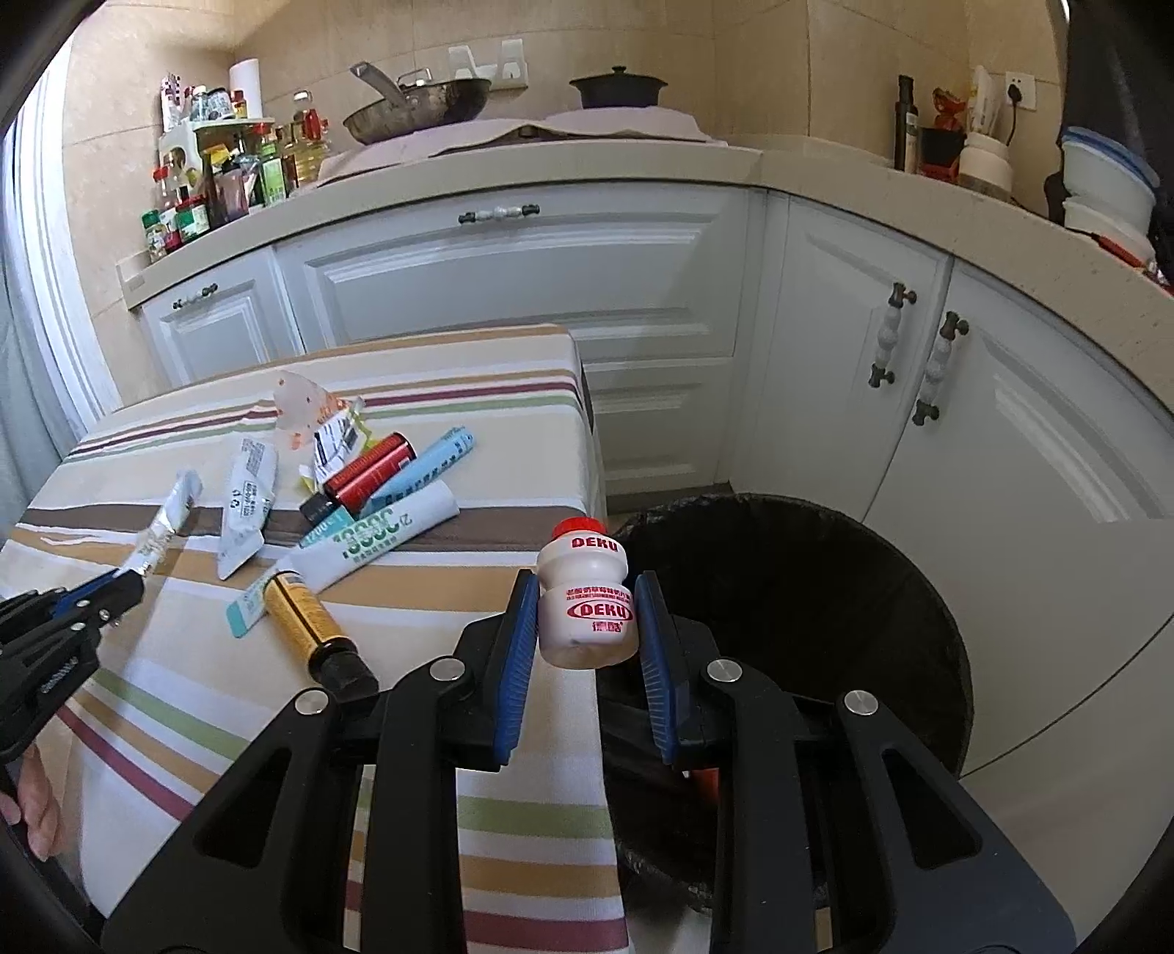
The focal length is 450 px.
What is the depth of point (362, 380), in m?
0.343
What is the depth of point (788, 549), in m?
0.315
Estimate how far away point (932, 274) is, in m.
0.302
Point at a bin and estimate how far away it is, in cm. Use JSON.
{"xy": [843, 588], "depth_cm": 29.7}
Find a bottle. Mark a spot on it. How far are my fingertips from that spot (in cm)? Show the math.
Where the fingertips would meet: at (592, 598), depth ≈ 12.9 cm
Bottle: at (585, 599), depth ≈ 10.5 cm
Forward = object depth - fingertip depth = 10.5 - 12.9 = -2.4 cm
Right of the fingertips ≈ -0.2 cm
Down from the fingertips ≈ -0.6 cm
Total distance = √(forward² + right² + down²) = √((-2.4)² + (-0.2)² + (-0.6)²) = 2.5 cm
